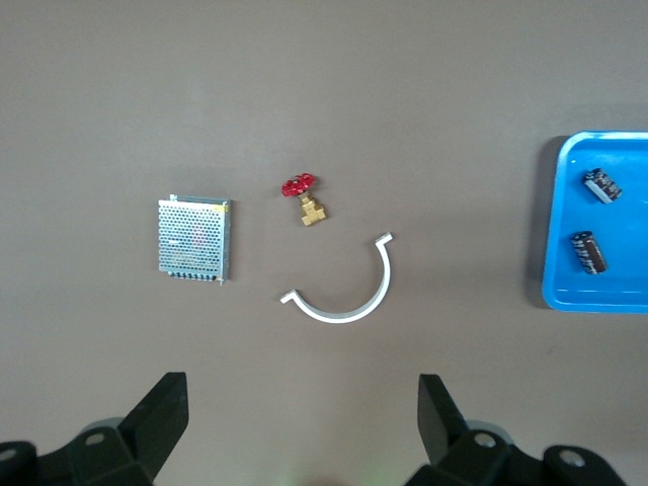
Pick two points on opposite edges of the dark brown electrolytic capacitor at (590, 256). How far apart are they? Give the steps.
Actual span ≈ 6.7 cm
Edges: (579, 232), (598, 273)
Span in pixels = √((598 − 579)² + (273 − 232)²) = 45 px
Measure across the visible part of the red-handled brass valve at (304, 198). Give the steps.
Actual span ≈ 7.5 cm
Edges: (294, 176), (315, 222)
Span in pixels = √((315 − 294)² + (222 − 176)²) = 51 px
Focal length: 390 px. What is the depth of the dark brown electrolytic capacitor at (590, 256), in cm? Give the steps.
Distance from the camera = focal length × actual span / span in pixels = 390 × 6.7 / 45 = 58.1 cm
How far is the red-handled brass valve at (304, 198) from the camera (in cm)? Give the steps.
Distance from the camera = focal length × actual span / span in pixels = 390 × 7.5 / 51 = 57.4 cm
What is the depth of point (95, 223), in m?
0.632
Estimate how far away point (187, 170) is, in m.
0.609
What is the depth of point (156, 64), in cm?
58.2
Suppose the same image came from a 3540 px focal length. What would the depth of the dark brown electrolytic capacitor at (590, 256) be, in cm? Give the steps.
Distance from the camera = focal length × actual span / span in pixels = 3540 × 6.7 / 45 = 527.1 cm
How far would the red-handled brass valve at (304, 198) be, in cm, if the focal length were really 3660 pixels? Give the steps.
Distance from the camera = focal length × actual span / span in pixels = 3660 × 7.5 / 51 = 538.2 cm
